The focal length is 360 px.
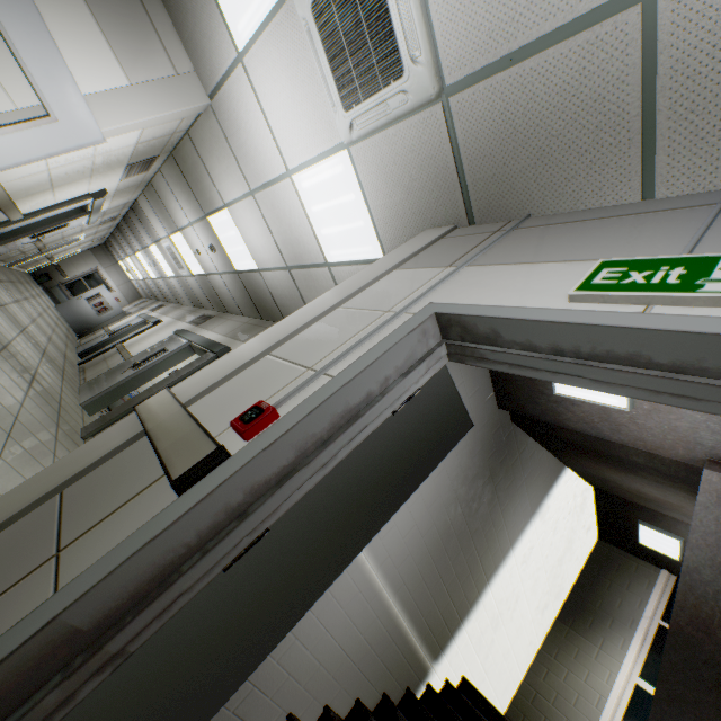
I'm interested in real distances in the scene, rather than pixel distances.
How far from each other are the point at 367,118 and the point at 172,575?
2873 mm

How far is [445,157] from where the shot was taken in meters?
2.38

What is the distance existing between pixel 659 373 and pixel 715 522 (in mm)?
2121

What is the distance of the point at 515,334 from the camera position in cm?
127

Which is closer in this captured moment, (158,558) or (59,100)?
(158,558)

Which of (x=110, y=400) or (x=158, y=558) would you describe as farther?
(x=110, y=400)

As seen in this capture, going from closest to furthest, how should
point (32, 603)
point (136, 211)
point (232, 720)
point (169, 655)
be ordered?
point (32, 603) < point (169, 655) < point (232, 720) < point (136, 211)

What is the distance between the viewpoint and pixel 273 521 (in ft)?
3.90

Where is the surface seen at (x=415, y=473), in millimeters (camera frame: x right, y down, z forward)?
(234, 486, 1546)

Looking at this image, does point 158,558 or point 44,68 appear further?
point 44,68

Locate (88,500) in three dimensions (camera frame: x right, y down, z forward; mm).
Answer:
(-980, 505, 1299)

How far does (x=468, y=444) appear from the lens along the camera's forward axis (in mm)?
3307

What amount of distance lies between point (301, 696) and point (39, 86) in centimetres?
508

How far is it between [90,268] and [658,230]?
72.8 ft

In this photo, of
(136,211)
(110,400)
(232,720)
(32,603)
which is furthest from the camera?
(136,211)

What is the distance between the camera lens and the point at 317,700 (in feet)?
8.63

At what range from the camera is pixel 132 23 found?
3.52 m

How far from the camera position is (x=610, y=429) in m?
2.73

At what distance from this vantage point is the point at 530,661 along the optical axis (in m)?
5.23

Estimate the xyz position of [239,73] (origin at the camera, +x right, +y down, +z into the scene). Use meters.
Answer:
(-1.14, -2.70, 3.39)

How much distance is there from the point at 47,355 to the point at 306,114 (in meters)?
7.06

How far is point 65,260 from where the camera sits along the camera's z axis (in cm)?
1716

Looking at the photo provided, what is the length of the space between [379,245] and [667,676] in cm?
389
